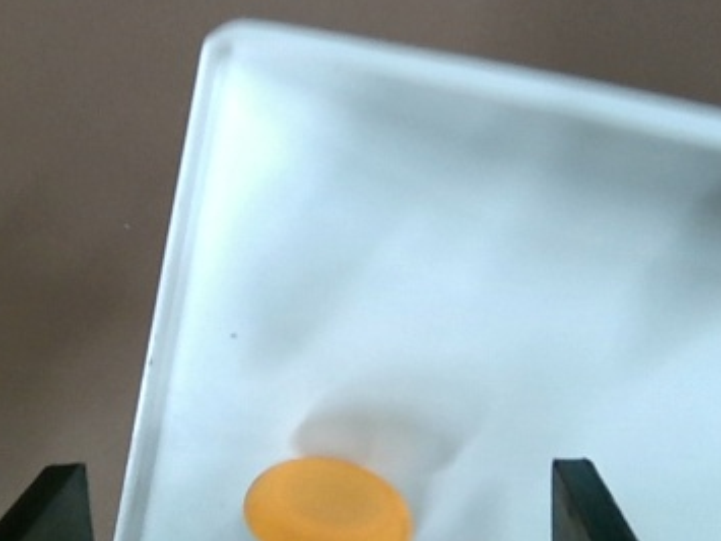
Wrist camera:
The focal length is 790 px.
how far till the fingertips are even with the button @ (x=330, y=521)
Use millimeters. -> Roughly 7 millimeters
